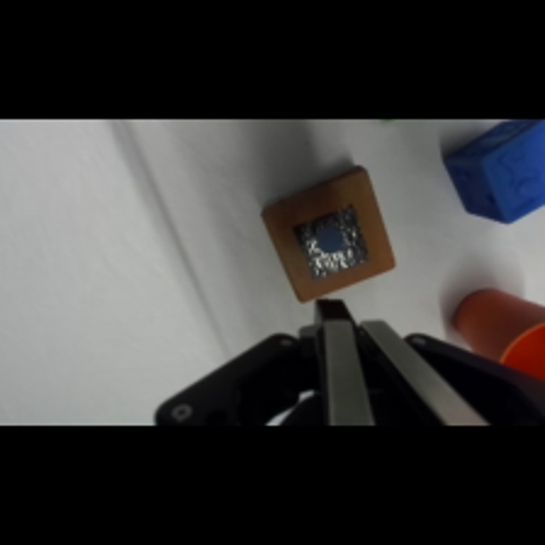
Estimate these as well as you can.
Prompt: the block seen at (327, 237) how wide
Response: Roughly 8.9cm.

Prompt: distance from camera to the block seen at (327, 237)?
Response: Approximately 24.3cm.

